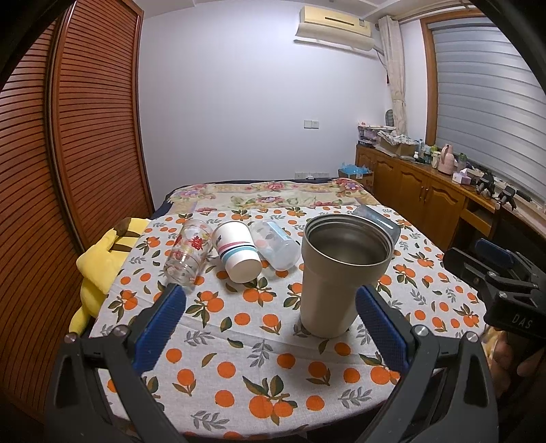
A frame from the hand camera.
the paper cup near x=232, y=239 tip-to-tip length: 10.1 cm
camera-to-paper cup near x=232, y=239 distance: 31.4 cm
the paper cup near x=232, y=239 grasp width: 5.5 cm
